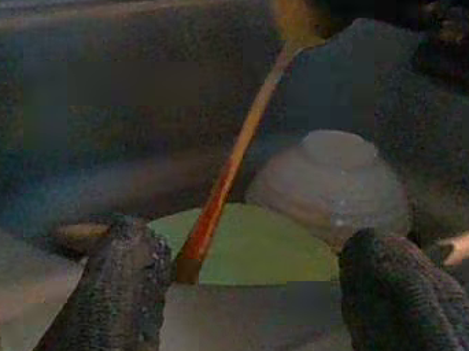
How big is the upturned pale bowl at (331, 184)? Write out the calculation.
Physical size ≈ 13.5 cm
Opposite edges: (277, 154), (409, 228)
Size in pixels = √((409 - 277)² + (228 - 154)²) = 151 px
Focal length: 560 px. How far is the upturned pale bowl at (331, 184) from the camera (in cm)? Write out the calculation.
Distance from the camera = focal length × physical size / size in pixels = 560 × 13.5 / 151 = 50.1 cm
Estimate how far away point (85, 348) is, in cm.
6.8
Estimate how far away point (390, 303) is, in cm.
7.9
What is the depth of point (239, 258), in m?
0.429
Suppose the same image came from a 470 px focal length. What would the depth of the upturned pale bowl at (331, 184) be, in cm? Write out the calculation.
Distance from the camera = focal length × physical size / size in pixels = 470 × 13.5 / 151 = 42.0 cm
